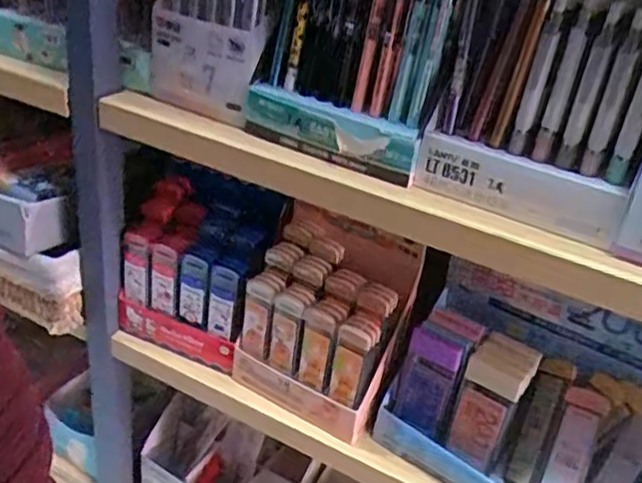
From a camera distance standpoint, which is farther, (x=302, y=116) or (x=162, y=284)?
(x=162, y=284)

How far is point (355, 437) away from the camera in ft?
1.99

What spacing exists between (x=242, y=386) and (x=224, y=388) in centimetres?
1.9

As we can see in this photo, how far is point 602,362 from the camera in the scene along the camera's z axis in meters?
0.57

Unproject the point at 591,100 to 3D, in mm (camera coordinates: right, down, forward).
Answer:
(203, -106, 508)

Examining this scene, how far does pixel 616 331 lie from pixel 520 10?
0.908ft

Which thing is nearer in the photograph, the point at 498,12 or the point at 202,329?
the point at 498,12

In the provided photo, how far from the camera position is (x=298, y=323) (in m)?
0.59

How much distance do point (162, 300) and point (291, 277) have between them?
14.2cm

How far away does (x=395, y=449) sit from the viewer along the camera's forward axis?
59.8 centimetres

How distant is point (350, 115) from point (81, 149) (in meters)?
0.26

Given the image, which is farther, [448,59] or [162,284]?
[162,284]

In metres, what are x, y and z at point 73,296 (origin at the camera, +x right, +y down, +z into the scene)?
(-0.253, 0.057, 0.691)

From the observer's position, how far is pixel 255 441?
78.1cm

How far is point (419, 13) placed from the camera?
1.461ft

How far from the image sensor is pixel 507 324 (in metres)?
0.59

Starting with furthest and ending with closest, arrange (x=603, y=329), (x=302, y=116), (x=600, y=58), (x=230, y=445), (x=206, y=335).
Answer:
(x=230, y=445) > (x=206, y=335) > (x=603, y=329) > (x=302, y=116) > (x=600, y=58)

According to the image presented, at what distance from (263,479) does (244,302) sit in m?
0.27

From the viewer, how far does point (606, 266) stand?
415 mm

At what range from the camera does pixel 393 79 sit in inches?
18.79

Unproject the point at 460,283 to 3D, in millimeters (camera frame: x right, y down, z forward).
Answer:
(124, 38, 602)

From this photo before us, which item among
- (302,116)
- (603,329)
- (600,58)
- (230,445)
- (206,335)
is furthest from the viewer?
(230,445)

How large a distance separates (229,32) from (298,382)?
30.4 cm
